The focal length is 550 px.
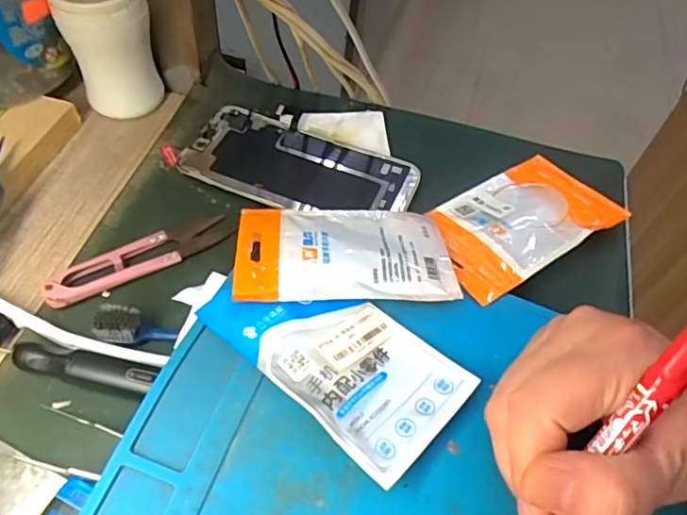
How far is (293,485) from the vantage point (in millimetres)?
227

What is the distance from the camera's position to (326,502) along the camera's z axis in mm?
225

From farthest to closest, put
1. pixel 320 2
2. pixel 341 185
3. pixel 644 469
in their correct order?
1. pixel 320 2
2. pixel 341 185
3. pixel 644 469

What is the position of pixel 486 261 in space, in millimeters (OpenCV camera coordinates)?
(80, 2, 307)

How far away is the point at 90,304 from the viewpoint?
284mm

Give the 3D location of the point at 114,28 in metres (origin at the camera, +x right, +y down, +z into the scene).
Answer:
(-0.134, -0.134, 0.321)

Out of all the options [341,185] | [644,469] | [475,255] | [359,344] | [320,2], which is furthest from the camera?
[320,2]

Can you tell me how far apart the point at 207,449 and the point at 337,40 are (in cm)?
94.7

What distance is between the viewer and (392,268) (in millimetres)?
290

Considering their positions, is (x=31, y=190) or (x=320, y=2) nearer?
(x=31, y=190)

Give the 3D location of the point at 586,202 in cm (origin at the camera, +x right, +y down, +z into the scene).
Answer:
(15.2, -3.4, 34.2)

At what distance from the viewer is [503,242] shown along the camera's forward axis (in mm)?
315

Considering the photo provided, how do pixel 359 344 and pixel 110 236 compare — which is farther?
pixel 110 236

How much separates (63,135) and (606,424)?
344 mm

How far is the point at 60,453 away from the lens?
24.0 centimetres

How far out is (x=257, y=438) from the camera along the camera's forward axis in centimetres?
23.5

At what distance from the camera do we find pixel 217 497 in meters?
0.222

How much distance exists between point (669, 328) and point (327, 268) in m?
0.730

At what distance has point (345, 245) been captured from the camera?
29.8cm

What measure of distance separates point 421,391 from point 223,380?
9.0cm

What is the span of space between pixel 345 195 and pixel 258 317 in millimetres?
109

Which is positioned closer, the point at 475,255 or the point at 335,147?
the point at 475,255

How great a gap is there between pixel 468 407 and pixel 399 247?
9.4 centimetres
